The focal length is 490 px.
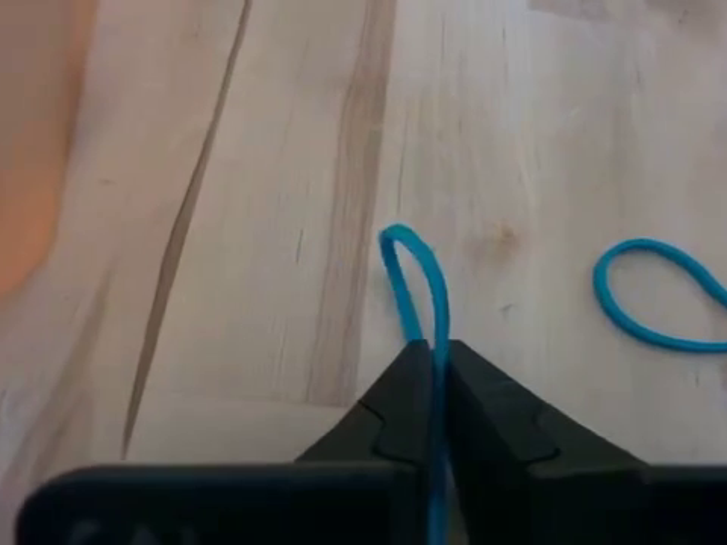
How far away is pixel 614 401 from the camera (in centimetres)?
11.5

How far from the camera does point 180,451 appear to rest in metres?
0.103

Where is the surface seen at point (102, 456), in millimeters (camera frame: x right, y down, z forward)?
(-53, 37, 102)

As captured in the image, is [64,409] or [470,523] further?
[64,409]

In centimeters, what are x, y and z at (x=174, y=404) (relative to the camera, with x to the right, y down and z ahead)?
(-4.0, 2.8, 10.7)

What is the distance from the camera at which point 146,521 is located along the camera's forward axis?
36 millimetres

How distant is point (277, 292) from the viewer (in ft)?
0.392

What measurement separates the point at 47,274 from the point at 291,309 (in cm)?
5.6

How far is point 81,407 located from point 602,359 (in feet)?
0.393

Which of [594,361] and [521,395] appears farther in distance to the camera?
[594,361]

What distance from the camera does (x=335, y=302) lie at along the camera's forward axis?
119 millimetres

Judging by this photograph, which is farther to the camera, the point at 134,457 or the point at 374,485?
the point at 134,457

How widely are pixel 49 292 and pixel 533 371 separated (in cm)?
11.4

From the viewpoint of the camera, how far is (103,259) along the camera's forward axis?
0.391ft

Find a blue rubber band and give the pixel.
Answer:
(412, 285)

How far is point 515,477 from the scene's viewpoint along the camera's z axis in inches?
2.32

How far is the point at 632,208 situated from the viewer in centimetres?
13.7
